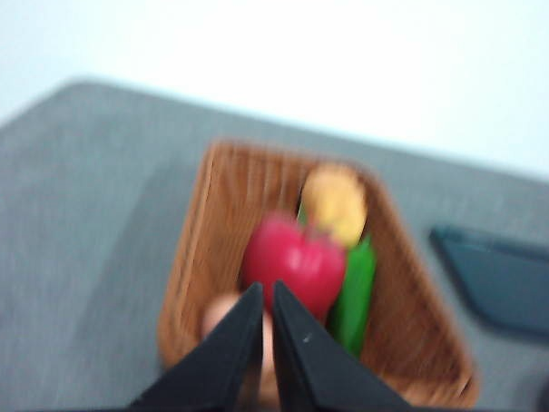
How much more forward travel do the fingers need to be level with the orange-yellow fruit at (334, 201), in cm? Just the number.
27.7
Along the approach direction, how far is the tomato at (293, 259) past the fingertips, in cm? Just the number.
15.3
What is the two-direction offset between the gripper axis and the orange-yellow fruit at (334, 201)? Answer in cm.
6.5 to the right, then 7.9 down
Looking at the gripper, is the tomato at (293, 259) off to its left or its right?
right
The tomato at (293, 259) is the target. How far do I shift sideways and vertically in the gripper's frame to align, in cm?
1.7 to the right, then 7.5 down
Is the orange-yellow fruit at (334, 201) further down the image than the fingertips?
no
